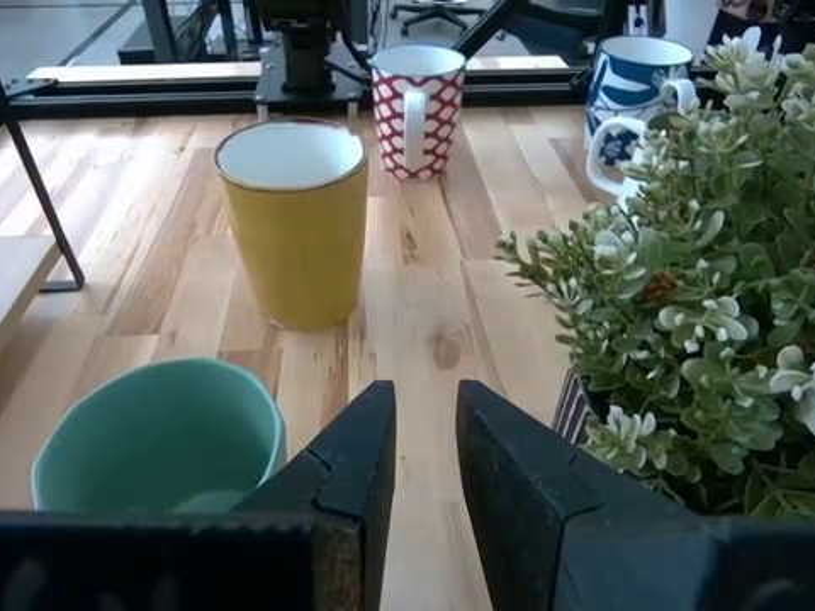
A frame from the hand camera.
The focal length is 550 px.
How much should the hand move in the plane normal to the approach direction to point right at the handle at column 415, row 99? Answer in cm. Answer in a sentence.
The alignment correction needed for the handle at column 415, row 99 in the gripper's frame is 1.5 cm to the right and 6.5 cm up.
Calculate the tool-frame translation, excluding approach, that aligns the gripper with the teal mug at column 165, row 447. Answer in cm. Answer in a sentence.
To line the gripper up with the teal mug at column 165, row 447 in its own frame, it should move 10.7 cm to the left and 8.5 cm down.
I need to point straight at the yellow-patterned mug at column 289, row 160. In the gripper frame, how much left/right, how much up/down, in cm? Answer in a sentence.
The alignment correction needed for the yellow-patterned mug at column 289, row 160 in the gripper's frame is 7.0 cm to the left and 2.6 cm up.
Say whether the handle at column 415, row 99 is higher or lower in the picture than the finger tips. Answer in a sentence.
In the picture, the handle at column 415, row 99 appears higher than the finger tips.
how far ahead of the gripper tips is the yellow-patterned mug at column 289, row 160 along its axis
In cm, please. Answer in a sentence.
The along-axis distance from the fingertips to the yellow-patterned mug at column 289, row 160 works out to 26.3 cm.
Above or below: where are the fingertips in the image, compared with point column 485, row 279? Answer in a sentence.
In the image, the fingertips are below point column 485, row 279.
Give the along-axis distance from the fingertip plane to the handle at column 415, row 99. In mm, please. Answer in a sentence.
The remaining forward travel before the fingers are even with the handle at column 415, row 99 is 392 mm.
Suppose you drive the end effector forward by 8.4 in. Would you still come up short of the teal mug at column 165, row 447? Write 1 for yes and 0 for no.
0
